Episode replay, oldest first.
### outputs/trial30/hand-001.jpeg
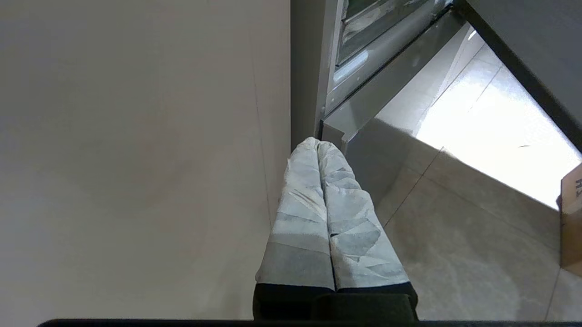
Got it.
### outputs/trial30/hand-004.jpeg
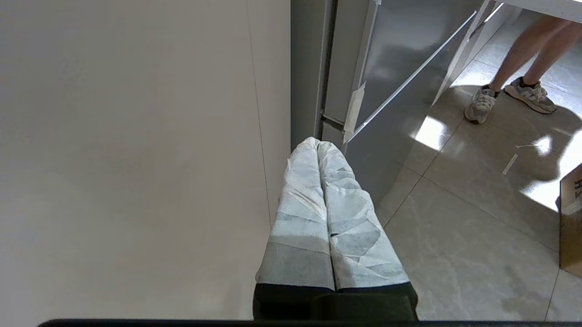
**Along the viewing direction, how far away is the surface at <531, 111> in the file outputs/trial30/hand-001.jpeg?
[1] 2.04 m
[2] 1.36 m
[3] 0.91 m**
2

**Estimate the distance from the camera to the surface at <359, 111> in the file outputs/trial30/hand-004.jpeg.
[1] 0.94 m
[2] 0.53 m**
2

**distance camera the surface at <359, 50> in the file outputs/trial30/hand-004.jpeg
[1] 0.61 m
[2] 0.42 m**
2

